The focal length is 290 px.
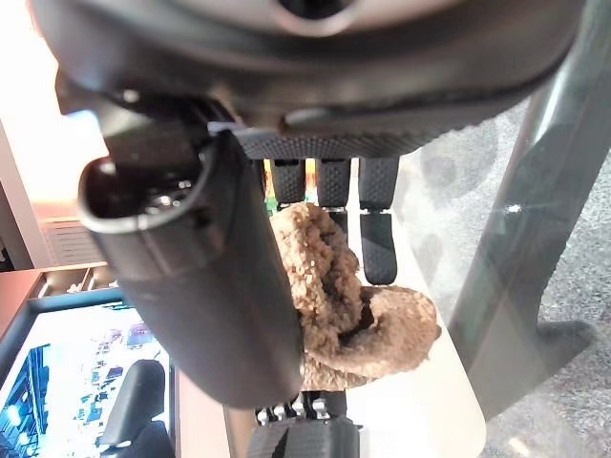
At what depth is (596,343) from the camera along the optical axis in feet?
0.610

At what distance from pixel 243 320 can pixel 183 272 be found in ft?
0.067

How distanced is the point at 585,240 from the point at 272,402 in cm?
22.1

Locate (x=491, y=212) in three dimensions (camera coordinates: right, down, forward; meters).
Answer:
(0.158, -0.021, 0.241)

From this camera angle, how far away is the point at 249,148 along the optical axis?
0.082 metres

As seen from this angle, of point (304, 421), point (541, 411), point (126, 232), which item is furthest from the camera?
point (541, 411)

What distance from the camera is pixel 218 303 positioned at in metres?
0.062

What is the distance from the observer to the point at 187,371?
0.253 feet

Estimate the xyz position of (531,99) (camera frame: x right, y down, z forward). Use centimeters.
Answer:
(16.1, -9.7, 20.2)

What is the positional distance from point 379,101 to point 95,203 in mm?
55

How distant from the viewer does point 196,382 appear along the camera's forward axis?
8.1 centimetres

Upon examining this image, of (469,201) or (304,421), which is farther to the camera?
(469,201)

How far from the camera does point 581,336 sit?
0.634ft

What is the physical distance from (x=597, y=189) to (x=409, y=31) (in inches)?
8.47

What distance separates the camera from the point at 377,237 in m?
0.143

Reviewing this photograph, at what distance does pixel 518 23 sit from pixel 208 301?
0.071 meters

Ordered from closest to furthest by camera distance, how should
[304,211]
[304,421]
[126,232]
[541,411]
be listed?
1. [126,232]
2. [304,211]
3. [304,421]
4. [541,411]

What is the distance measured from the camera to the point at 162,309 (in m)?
0.060

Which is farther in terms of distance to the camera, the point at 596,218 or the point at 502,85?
the point at 596,218

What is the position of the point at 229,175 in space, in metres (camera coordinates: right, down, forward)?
(-0.015, -0.012, 0.056)

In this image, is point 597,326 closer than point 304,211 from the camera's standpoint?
No

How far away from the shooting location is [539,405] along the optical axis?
8.93 inches

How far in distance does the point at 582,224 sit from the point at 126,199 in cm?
25.3
